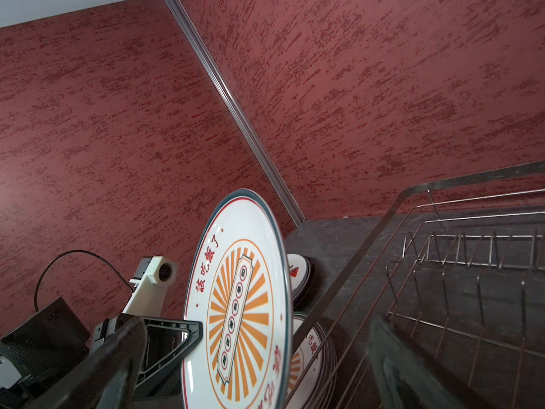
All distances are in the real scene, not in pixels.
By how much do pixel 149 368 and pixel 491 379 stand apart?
33.7 centimetres

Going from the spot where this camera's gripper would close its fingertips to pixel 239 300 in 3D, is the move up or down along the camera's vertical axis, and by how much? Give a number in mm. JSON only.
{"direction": "down", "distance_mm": 21}

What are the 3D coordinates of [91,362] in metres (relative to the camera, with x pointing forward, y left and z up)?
(0.068, 0.056, -0.046)

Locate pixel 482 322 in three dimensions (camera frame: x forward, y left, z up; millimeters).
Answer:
(298, -248, -131)

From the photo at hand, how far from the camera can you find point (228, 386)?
0.537 ft

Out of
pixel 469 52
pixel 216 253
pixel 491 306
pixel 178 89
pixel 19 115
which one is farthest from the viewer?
pixel 178 89

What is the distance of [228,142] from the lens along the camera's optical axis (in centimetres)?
84.8

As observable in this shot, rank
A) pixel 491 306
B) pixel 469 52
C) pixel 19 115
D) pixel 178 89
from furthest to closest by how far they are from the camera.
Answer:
pixel 178 89
pixel 19 115
pixel 469 52
pixel 491 306

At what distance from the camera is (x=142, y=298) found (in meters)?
0.27

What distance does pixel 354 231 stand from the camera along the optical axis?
63.8 cm

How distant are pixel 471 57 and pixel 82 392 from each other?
21.28 inches

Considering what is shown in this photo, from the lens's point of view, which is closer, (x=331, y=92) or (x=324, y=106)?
(x=331, y=92)

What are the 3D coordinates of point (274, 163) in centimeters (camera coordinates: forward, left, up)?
(90.1, -0.4, 15.2)

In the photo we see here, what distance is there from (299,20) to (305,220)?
1.950 feet

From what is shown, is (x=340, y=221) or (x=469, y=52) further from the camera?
(x=340, y=221)

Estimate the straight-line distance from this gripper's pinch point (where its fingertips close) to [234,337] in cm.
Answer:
9.0

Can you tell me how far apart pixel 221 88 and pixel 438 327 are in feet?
2.82

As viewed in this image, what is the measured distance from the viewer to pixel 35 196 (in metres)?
0.55

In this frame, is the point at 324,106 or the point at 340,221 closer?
the point at 324,106

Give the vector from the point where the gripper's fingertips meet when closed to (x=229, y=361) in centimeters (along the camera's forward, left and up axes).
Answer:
(7.4, 2.3, -5.9)

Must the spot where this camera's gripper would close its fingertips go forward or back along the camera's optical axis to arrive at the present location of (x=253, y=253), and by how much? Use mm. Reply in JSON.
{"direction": "forward", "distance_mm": 79}

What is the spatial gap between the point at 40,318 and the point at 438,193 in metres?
0.69

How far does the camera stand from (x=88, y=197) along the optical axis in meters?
0.61

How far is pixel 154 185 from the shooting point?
2.312 feet

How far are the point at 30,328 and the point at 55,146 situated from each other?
0.56m

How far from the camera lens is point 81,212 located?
1.975 ft

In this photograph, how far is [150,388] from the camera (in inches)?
8.17
